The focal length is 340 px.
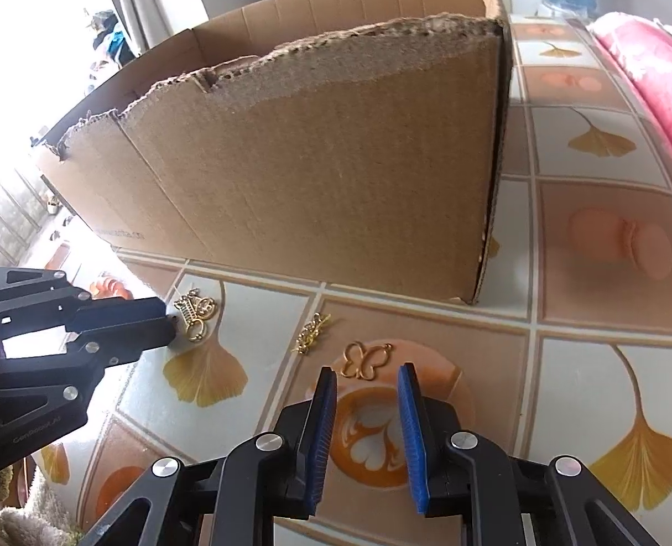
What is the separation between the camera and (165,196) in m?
0.149

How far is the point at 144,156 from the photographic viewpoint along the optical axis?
4.94 inches

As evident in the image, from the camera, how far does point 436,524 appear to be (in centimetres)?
9.3

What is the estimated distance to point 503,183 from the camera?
0.575 feet

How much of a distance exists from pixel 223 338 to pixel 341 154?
0.376 ft

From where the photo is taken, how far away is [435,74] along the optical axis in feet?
0.212

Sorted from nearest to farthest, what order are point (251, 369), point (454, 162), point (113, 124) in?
point (454, 162)
point (113, 124)
point (251, 369)

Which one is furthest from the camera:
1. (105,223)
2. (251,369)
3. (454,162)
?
(105,223)

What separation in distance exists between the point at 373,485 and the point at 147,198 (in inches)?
6.73

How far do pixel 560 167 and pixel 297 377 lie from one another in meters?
0.190

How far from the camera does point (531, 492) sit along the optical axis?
0.059m

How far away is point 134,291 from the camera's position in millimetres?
214

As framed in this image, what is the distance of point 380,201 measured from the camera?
107 mm

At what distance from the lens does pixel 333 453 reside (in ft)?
0.392

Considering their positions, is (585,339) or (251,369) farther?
(251,369)

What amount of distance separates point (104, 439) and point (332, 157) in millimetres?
200

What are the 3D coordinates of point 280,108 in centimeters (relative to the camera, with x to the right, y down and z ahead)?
(-1.7, -4.6, 8.7)

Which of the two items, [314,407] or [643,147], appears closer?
[314,407]

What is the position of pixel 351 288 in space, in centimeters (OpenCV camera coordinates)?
(0.7, 0.7, 16.2)

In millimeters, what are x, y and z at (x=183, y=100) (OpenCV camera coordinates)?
(-51, -56, 93)

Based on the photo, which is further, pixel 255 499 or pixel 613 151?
pixel 613 151

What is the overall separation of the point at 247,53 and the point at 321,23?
93mm

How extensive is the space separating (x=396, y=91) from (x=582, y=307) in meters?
0.121
